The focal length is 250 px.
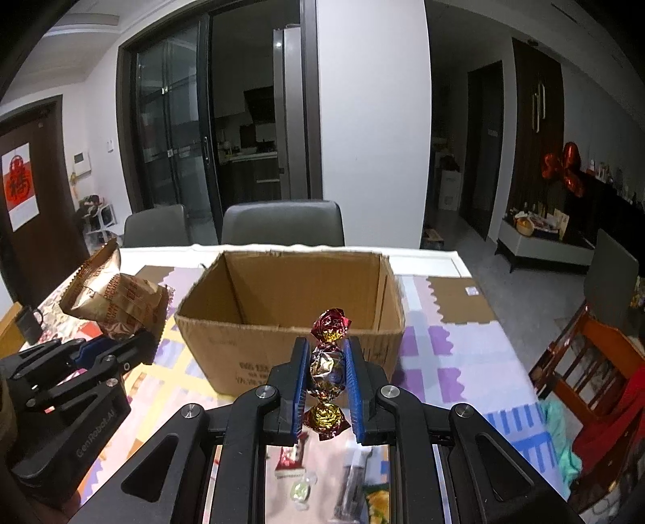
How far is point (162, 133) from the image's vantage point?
4.247 ft

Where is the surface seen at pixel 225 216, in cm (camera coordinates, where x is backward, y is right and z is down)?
(-72.4, -31.7, -19.2)

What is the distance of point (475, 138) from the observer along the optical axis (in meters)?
2.418

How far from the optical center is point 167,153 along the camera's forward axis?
4.478ft

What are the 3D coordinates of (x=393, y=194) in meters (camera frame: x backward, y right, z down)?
(-1.313, 0.380, -0.471)

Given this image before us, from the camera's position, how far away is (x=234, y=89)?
263.1cm

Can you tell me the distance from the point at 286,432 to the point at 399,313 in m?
0.190

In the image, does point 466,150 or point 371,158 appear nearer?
point 371,158

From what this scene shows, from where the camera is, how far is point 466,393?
0.291 metres

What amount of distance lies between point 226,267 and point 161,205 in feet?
5.979

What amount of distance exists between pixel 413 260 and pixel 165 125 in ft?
6.057

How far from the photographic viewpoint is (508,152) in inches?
67.78

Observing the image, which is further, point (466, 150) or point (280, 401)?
point (466, 150)

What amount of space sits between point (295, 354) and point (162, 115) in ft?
6.598

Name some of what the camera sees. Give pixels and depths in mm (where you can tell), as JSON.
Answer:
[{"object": "pale wrapped sweet", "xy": [300, 490], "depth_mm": 195}, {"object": "cardboard box", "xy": [290, 306], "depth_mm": 385}, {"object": "foil-wrapped candy", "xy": [327, 371], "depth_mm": 101}, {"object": "red-and-white packet", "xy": [292, 456], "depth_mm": 224}, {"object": "yellow-green pack", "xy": [377, 502]}]

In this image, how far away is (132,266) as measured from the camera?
0.657m

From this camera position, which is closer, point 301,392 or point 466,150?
point 301,392

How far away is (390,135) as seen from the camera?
1.134 meters
